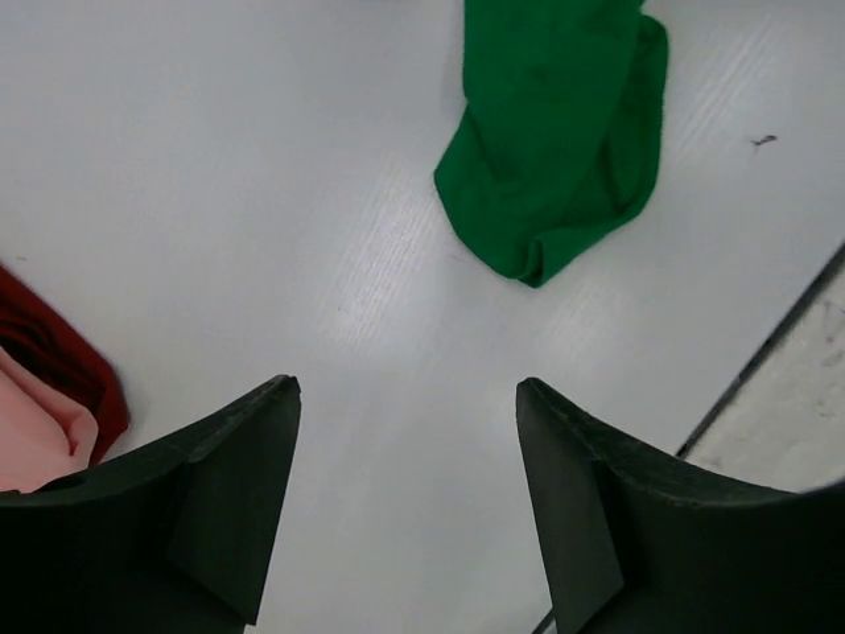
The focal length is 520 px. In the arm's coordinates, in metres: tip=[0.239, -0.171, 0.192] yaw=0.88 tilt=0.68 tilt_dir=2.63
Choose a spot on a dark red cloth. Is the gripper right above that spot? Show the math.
Dark red cloth: pixel (40, 340)
Where the gripper would land: (458, 285)
Gap right in the image ≈ -0.288 m
Gap up in the image ≈ -0.039 m
Image right, in the arm's axes = (cos(yaw), sin(yaw)) = (cos(0.88), sin(0.88)) = (0.637, 0.771)
Image up, in the arm's axes = (-sin(yaw), cos(yaw)) = (-0.771, 0.637)
Move = gap right · image right + gap up · image up = -0.288 · (0.637, 0.771) + (-0.039) · (-0.771, 0.637) = (-0.153, -0.247) m
New position = tip + move = (0.239, -0.171) + (-0.153, -0.247) = (0.086, -0.418) m
Distance to move = √((-0.153)² + (-0.247)²) = 0.291 m
Lined up (within 0.02 m)? 0.291 ≥ 0.02, so no
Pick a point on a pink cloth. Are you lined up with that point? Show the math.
Pink cloth: pixel (48, 432)
Where the gripper would land: (458, 285)
Gap right in the image ≈ -0.249 m
Gap up in the image ≈ -0.085 m
Image right, in the arm's axes = (cos(yaw), sin(yaw)) = (cos(0.88), sin(0.88)) = (0.637, 0.771)
Image up, in the arm's axes = (-sin(yaw), cos(yaw)) = (-0.771, 0.637)
Move = gap right · image right + gap up · image up = -0.249 · (0.637, 0.771) + (-0.085) · (-0.771, 0.637) = (-0.093, -0.246) m
New position = tip + move = (0.239, -0.171) + (-0.093, -0.246) = (0.146, -0.417) m
Distance to move = √((-0.093)² + (-0.246)²) = 0.263 m
Lined up (within 0.02 m)? 0.263 ≥ 0.02, so no
